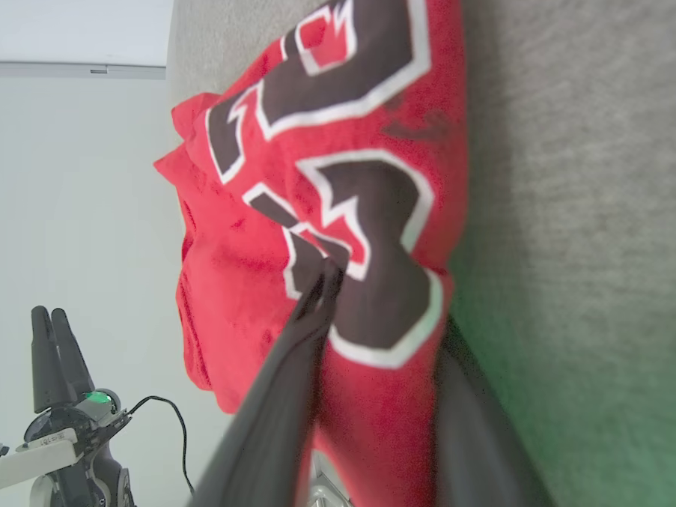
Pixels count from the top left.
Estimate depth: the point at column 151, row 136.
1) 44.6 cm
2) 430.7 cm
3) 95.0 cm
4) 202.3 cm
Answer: 3
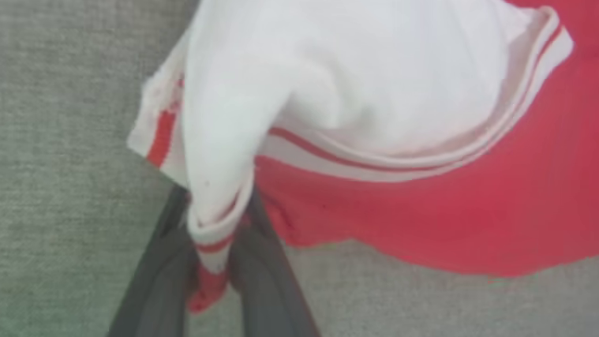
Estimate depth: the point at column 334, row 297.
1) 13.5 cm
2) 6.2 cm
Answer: 1
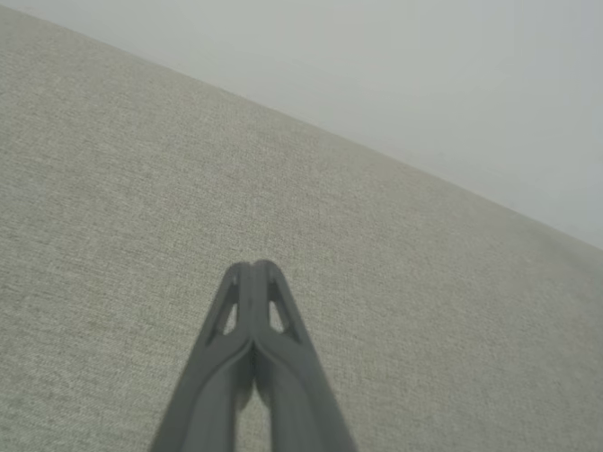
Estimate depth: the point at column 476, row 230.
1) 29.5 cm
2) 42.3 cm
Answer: 2
